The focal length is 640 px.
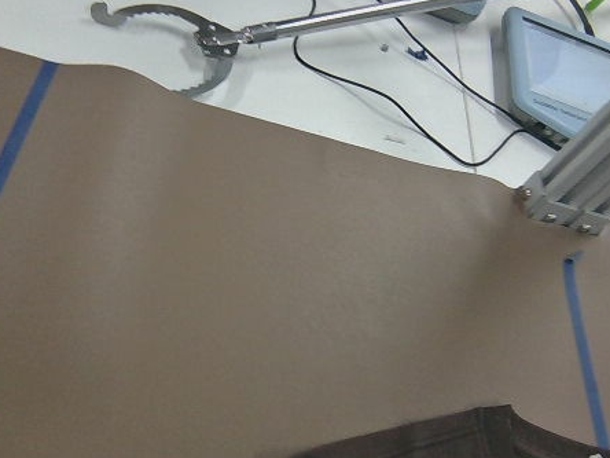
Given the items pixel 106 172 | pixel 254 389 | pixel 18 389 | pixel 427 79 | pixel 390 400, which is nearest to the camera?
pixel 18 389

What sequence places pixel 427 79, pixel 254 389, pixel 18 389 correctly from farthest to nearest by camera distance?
pixel 427 79 → pixel 254 389 → pixel 18 389

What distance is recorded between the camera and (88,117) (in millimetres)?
416

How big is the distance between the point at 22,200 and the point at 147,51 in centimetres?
30.7

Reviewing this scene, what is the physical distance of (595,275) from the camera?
19.48 inches

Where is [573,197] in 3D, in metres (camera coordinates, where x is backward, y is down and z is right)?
(-0.480, -0.023, 0.199)

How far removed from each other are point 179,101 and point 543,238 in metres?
0.293

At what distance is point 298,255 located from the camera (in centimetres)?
41.0

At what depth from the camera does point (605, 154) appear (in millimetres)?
441

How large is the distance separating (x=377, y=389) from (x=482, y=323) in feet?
0.327

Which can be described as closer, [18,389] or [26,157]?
[18,389]

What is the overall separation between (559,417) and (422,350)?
9.8cm

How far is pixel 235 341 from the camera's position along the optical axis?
0.360 meters

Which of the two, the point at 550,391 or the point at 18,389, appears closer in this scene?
the point at 18,389

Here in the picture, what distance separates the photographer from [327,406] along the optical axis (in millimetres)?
356

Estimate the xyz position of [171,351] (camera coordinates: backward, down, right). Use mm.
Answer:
(-344, 66, -73)

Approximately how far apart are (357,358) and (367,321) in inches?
1.09

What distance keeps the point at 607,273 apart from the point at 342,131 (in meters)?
0.280

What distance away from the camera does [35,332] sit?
1.064ft

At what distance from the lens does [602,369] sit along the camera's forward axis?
1.453 ft

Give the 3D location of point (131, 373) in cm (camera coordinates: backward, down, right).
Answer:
(-32.9, 7.5, -9.0)

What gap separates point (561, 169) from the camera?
1.552 feet

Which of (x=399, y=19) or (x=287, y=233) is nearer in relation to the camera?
(x=287, y=233)
